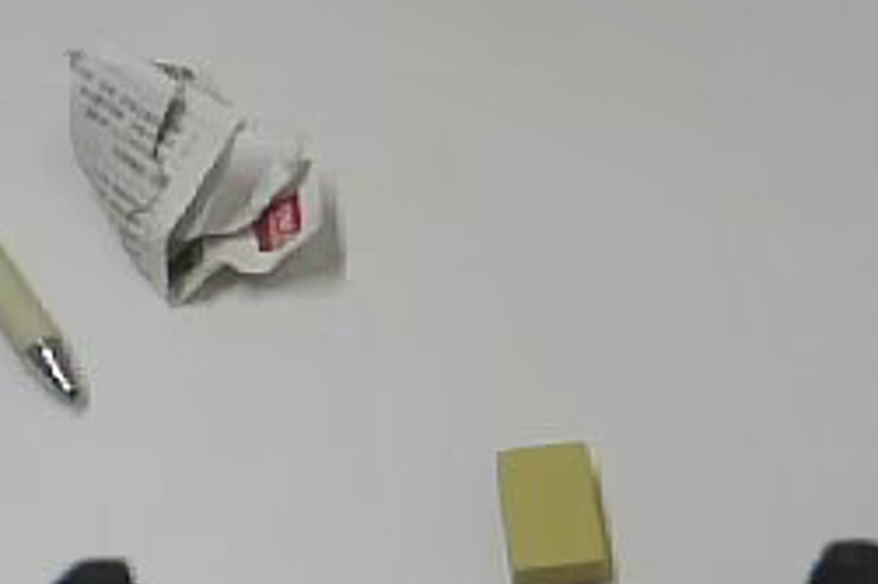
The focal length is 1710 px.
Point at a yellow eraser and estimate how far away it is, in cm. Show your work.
Position in the image: (547, 487)
Endpoints: (504, 524), (604, 511)
Size in pixels = sqrt((604 - 504)**2 + (524 - 511)**2) = 101 px
True size ~ 2.2 cm
Depth = focal length * true size / size in pixels = 1710 * 2.2 / 101 = 37.2 cm
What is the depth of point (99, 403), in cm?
41.2
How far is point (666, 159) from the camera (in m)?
0.457
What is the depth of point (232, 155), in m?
0.426
